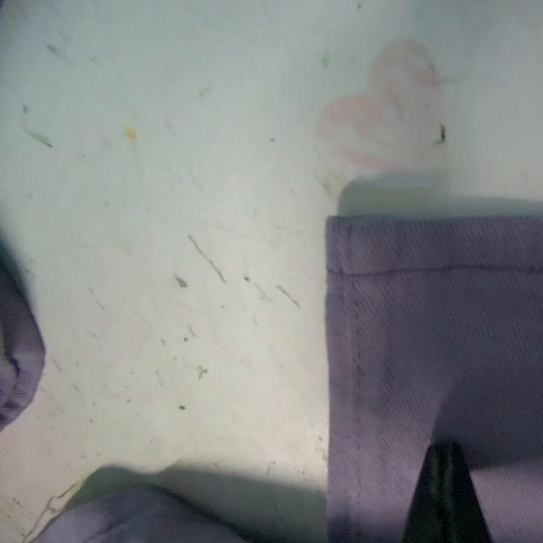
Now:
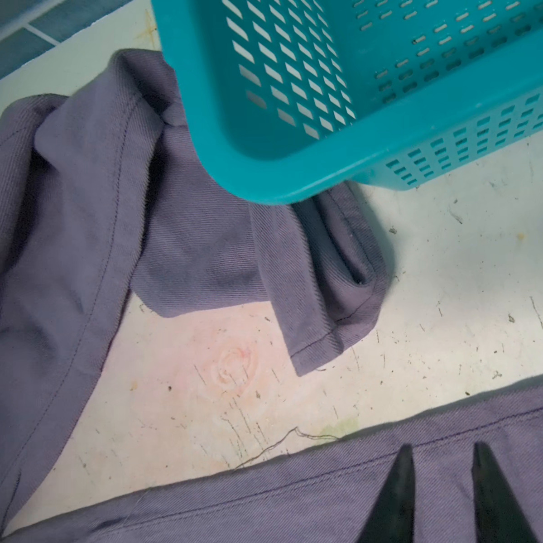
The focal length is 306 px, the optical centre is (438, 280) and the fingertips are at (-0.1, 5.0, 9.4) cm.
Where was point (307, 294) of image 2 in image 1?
out of view
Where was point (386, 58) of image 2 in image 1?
out of view
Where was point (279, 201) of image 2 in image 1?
out of view
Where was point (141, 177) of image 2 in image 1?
out of view
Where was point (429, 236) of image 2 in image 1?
[27, 189]
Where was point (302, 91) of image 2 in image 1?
out of view
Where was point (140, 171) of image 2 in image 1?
out of view
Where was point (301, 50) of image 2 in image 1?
out of view
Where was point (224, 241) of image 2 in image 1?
out of view
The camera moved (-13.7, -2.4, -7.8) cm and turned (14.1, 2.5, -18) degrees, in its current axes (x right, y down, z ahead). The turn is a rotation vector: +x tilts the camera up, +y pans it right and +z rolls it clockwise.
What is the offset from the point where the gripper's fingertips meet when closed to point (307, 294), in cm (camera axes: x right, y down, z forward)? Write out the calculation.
Same point in image 1: out of view, so can't triangulate
Depth ≈ 16.8 cm
Right of the camera = (x - centre x) · depth / focal length = (307 - 438) · 16.8 / 306 = -7.2 cm
Down from the camera = (y - centre y) · depth / focal length = (294 - 280) · 16.8 / 306 = 0.8 cm
From the fingertips = (right, down, depth) - fingertips = (-7.2, 0.8, 16.8) - (-0.1, 5.0, 9.4) = (-7.1, -4.2, 7.4) cm
Is that point where the fingertips would close? no
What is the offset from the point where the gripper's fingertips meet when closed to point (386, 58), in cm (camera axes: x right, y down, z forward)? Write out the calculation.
Same point in image 1: out of view, so can't triangulate
Depth ≈ 19.3 cm
Right of the camera ≈ -3.3 cm
Down from the camera ≈ -13.2 cm
From the fingertips = (right, down, depth) - fingertips = (-3.3, -13.2, 19.3) - (-0.1, 5.0, 9.4) = (-3.2, -18.2, 9.9) cm
Is that point where the fingertips would close? no
